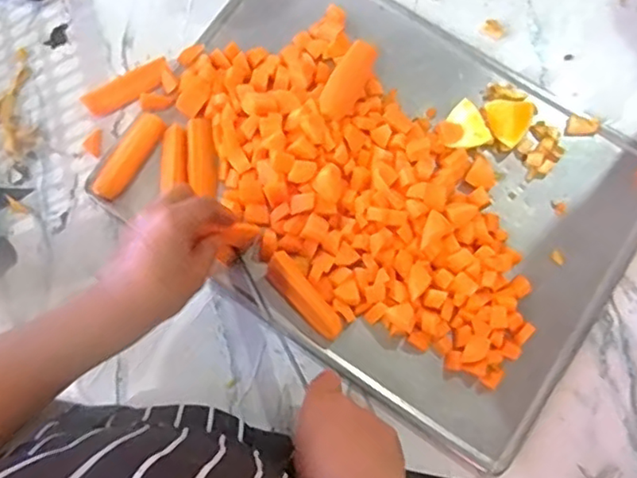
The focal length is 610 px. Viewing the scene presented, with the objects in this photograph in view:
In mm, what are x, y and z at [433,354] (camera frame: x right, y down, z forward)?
(99, 100, 525)

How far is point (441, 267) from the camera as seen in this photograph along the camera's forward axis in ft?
1.742

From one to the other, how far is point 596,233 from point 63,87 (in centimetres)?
52.7

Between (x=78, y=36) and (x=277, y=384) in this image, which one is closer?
(x=277, y=384)

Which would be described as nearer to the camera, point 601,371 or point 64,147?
point 601,371

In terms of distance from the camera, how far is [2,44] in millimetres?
620

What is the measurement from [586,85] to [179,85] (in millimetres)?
395

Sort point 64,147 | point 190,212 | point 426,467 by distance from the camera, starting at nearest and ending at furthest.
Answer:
1. point 190,212
2. point 426,467
3. point 64,147

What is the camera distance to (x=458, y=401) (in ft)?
1.710

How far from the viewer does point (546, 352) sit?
1.741ft

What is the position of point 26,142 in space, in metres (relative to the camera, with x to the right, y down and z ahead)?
(-0.281, -0.093, 0.582)

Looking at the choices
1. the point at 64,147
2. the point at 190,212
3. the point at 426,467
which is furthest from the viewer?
the point at 64,147

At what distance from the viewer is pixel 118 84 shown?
0.593m

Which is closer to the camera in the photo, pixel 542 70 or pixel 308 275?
pixel 308 275

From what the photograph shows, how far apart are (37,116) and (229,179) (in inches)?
8.12

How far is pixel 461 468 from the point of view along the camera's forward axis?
0.507 meters

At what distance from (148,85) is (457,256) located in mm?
338

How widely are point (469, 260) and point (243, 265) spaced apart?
200mm

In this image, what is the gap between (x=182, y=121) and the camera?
0.574m

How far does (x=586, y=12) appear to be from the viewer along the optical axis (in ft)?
1.987

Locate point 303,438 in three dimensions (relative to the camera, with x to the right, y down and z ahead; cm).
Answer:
(-1.0, 14.0, 42.5)

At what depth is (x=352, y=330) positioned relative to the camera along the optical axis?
529 mm

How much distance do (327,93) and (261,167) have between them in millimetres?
90
